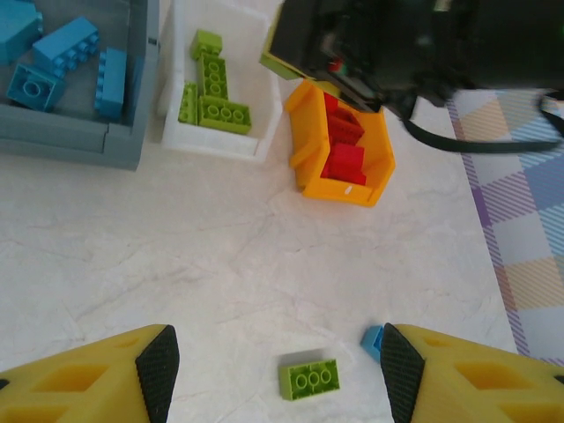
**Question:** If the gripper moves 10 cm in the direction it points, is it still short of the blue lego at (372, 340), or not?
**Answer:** Yes.

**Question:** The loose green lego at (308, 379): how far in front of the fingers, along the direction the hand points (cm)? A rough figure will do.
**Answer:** 18

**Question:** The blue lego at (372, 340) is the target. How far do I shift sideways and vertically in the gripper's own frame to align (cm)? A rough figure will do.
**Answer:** right 12, down 25

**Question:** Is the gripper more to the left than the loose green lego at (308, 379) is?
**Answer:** Yes.

